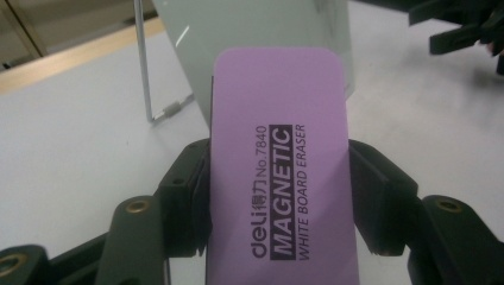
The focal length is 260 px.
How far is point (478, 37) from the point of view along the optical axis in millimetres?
266

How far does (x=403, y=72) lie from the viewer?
0.35 meters

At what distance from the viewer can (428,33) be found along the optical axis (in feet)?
1.44

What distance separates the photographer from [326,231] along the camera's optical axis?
77 mm

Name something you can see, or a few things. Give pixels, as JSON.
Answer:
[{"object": "thin metal wire stand", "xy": [147, 94]}]

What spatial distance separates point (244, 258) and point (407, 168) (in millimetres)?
225

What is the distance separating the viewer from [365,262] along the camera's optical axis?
18.6 centimetres

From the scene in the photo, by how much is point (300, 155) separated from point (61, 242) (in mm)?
201

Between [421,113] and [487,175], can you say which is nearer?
[487,175]

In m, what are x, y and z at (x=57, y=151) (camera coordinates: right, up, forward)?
(-0.185, -0.008, 0.243)

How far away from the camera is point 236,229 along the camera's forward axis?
0.08 metres

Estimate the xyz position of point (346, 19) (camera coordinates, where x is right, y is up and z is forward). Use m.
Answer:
(0.102, 0.134, 0.278)

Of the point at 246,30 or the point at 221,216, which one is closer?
the point at 221,216

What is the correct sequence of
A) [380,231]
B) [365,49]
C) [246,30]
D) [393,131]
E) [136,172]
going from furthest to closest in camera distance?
[365,49] → [393,131] → [136,172] → [246,30] → [380,231]

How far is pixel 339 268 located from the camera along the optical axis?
75mm

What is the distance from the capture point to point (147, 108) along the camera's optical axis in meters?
0.25

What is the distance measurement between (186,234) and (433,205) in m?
0.06

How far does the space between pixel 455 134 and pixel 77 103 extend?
16.48 inches
